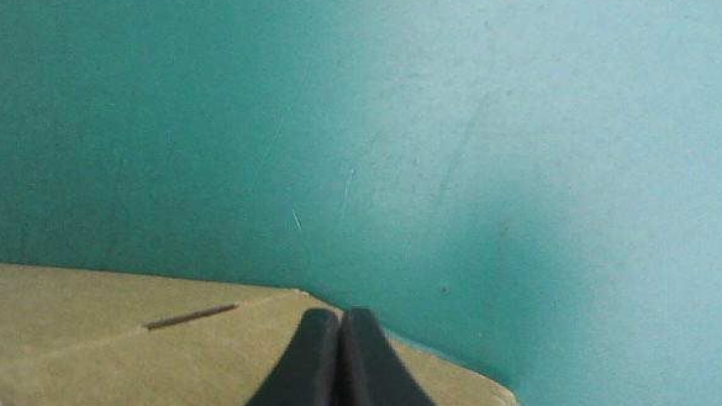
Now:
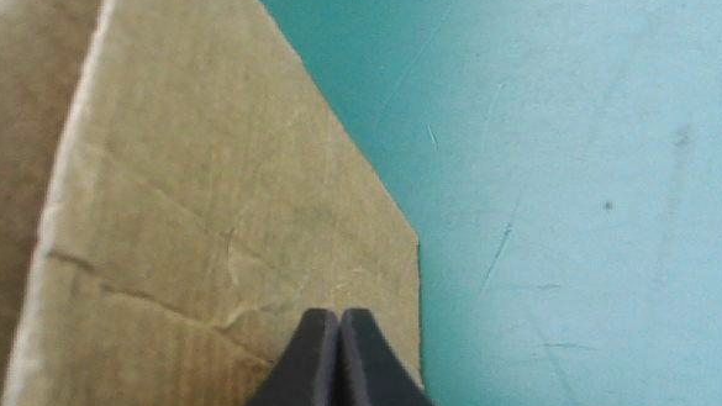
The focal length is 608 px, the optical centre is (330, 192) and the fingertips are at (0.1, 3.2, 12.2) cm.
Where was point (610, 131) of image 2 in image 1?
[446, 220]
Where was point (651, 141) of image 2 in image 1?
[478, 230]
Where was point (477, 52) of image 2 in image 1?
[330, 135]
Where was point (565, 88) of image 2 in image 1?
[407, 176]
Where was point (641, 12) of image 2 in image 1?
[472, 99]
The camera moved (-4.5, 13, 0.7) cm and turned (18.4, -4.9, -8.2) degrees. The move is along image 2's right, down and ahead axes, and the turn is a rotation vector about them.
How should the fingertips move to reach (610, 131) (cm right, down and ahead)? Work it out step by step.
Same point in image 1: (446, 220)
Lens distortion: small
With the camera's turn undone = (446, 220) rotated by (-18.4, 4.9, 8.2) degrees = (492, 451)
Shift in y = 451 − 131 = 320 px
Pixels from centre = 451 − 192 = 259 px
Depth = (focal length × move down − pixels from centre × move ahead) ÷ shift = (608 × 13 − 259 × 0.7) ÷ 320 = (7904 − 181.3) ÷ 320 = 7722.7 ÷ 320 = 24.1 cm
Right of the camera = (x − centre x) × depth ÷ focal length = (610 − 330) × 24.1 ÷ 608 = 11.1 cm
Down from the camera = (y − centre y) × depth ÷ focal length = (131 − 192) × 24.1 ÷ 608 = -2.4 cm
Offset = (right, down, depth) − fingertips = (11.1, -2.4, 24.1) − (0.1, 3.2, 12.2) = (11.0, -5.6, 11.9) cm
Is that point where the fingertips would close? no
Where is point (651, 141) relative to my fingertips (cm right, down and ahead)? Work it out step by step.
Same point in image 1: (478, 230)
Lens distortion: small
With the camera's turn undone = (478, 230) rotated by (-18.4, 4.9, 8.2) degrees = (527, 469)
Shift in y = 469 − 141 = 328 px
Pixels from centre = 469 − 192 = 277 px
Depth = (focal length × move down − pixels from centre × move ahead) ÷ shift = (608 × 13 − 277 × 0.7) ÷ 328 = (7904 − 193.9) ÷ 328 = 7710.1 ÷ 328 = 23.5 cm
Right of the camera ≈ 12.2 cm
Down from the camera ≈ -2.0 cm
Offset = (right, down, depth) − fingertips = (12.2, -2.0, 23.5) − (0.1, 3.2, 12.2) = (12.1, -5.2, 11.3) cm
Is that point where the fingertips would close? no
